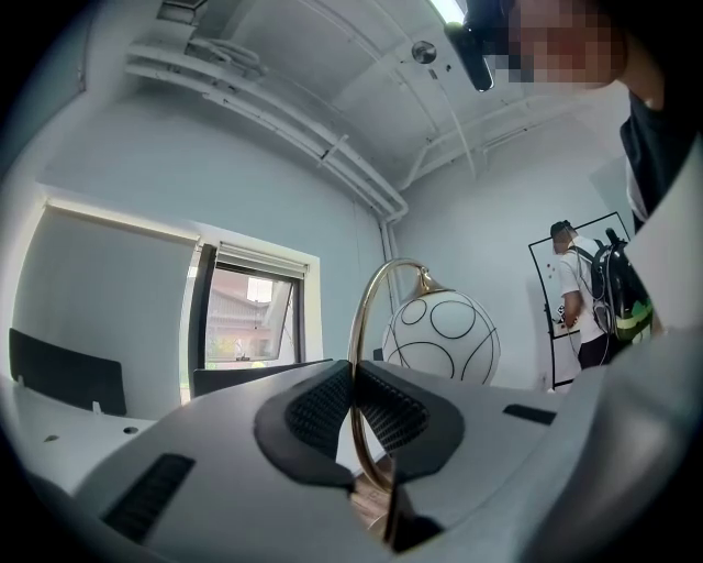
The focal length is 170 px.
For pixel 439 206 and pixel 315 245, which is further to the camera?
pixel 439 206

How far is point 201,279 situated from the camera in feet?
3.079

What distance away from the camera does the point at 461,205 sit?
194.0 centimetres

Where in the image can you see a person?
(577, 298)

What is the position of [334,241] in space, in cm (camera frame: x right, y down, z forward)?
(-20.5, -45.0, 186.1)

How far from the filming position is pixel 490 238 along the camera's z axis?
167.3 centimetres

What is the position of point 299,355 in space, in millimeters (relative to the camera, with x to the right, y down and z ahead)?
(-423, 600, 1222)

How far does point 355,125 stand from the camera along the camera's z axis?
5.578 ft

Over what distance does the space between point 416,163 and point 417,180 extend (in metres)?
0.318

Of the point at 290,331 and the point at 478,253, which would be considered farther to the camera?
the point at 478,253

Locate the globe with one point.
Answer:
(442, 340)

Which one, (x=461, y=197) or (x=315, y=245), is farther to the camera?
(x=461, y=197)

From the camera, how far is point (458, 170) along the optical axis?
2.029 meters

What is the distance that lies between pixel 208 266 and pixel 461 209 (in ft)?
9.344

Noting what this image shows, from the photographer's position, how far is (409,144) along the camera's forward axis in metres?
1.976

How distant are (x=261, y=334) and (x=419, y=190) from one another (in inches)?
111.51

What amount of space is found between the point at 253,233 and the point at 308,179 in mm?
1222

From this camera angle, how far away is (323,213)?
1871 millimetres

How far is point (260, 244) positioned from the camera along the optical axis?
1.128m
